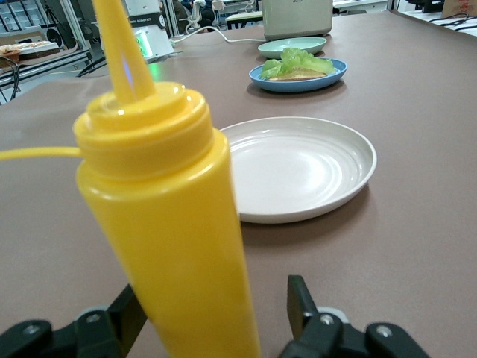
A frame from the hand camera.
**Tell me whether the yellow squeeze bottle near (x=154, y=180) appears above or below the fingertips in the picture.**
Above.

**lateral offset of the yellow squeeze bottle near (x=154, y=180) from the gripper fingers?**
Left 1.1 cm.

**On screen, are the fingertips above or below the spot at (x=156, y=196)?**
Below.

